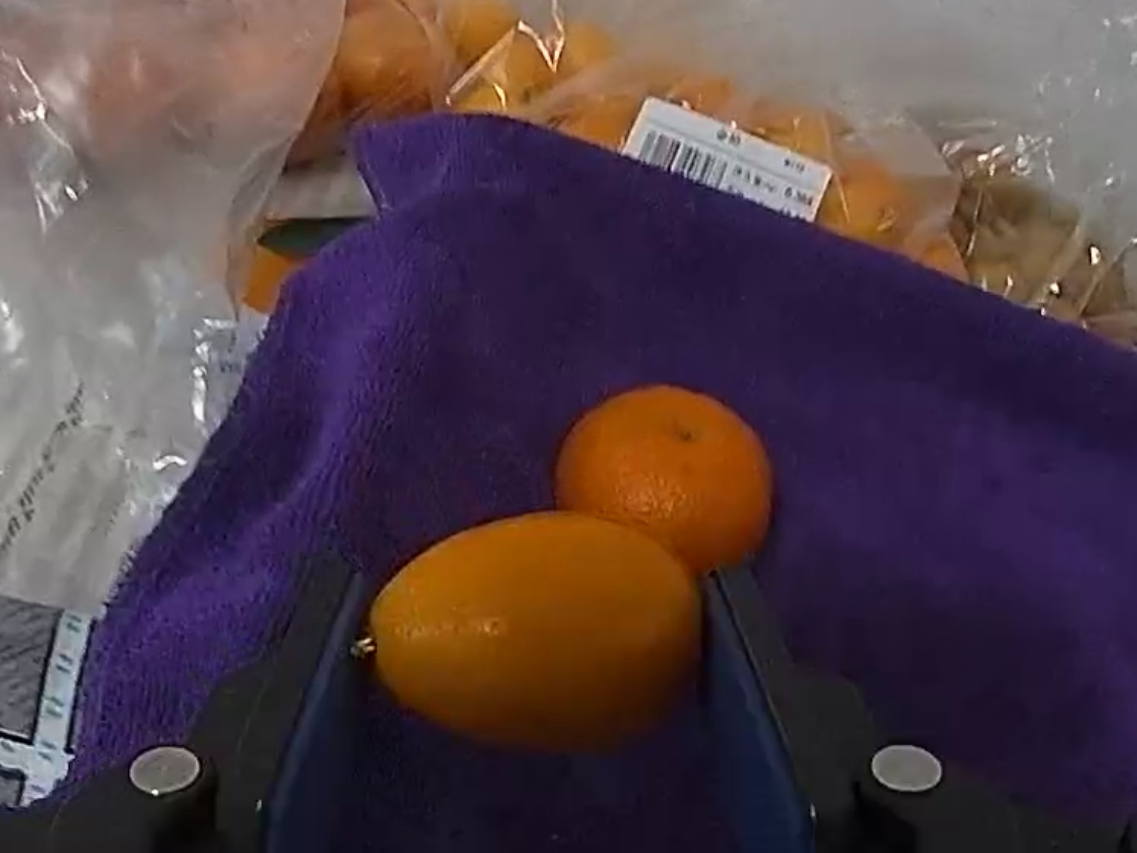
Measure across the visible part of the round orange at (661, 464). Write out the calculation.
Physical size ≈ 4.0 cm
Opposite edges: (578, 423), (769, 519)
Size in the image = √((769 − 578)² + (519 − 423)²) = 214 px
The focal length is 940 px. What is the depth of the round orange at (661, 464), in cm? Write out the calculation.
Depth = focal length × physical size / size in the image = 940 × 4.0 / 214 = 17.6 cm
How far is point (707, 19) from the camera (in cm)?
26.9
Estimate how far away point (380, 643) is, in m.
0.107
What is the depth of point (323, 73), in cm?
21.4
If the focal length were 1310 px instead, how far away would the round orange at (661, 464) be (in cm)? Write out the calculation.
Depth = focal length × physical size / size in the image = 1310 × 4.0 / 214 = 24.5 cm
